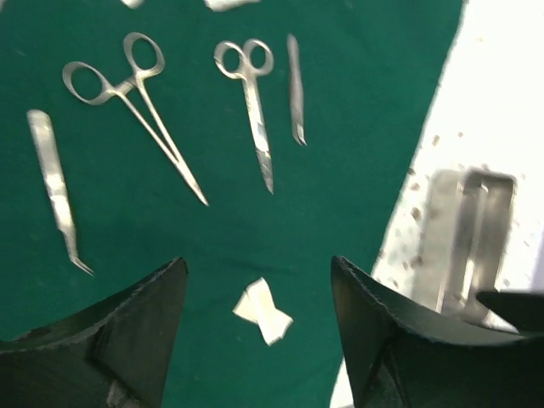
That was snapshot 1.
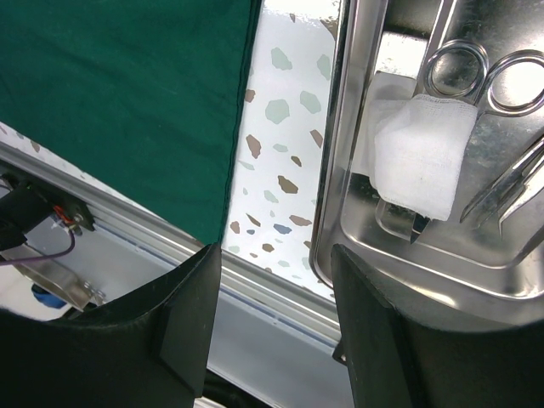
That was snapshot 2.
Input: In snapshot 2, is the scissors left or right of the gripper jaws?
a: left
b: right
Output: b
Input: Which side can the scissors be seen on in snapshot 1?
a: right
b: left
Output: b
